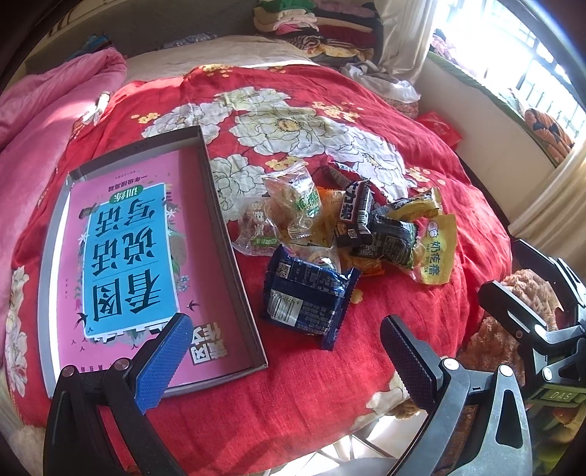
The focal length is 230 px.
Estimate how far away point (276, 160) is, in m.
0.27
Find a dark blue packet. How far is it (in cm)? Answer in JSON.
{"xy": [308, 297], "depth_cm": 16.4}
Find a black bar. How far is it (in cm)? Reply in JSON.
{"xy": [357, 212], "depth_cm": 19.3}
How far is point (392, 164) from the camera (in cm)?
30.7
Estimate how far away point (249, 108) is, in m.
0.34
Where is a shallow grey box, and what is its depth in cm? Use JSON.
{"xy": [216, 220], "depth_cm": 21.2}
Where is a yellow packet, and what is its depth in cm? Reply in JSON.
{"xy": [438, 249], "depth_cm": 20.2}
